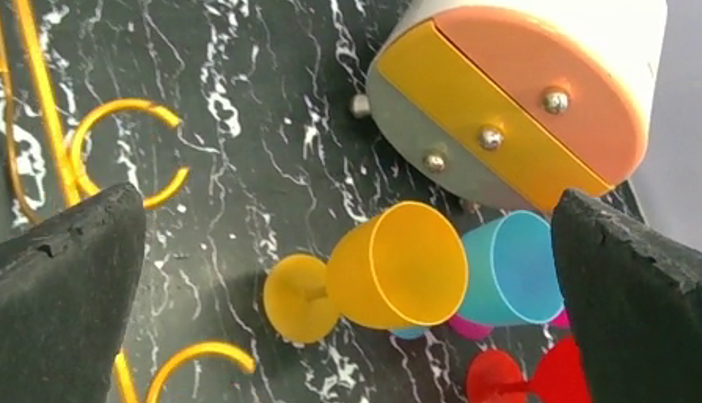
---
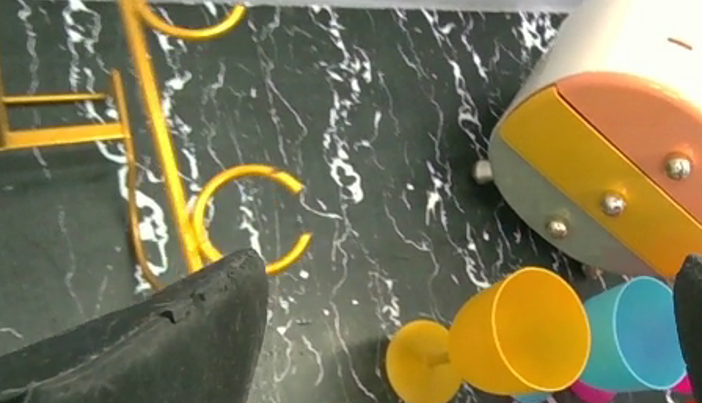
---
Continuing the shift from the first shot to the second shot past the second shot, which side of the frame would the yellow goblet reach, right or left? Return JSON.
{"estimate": "right"}
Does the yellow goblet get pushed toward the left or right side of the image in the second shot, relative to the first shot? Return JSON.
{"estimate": "right"}
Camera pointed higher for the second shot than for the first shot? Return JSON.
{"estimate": "yes"}
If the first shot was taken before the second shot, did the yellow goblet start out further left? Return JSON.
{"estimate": "yes"}
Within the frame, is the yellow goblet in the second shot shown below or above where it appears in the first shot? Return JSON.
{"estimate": "below"}
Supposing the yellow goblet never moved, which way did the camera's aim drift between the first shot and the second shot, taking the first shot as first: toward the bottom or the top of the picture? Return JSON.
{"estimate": "the top"}
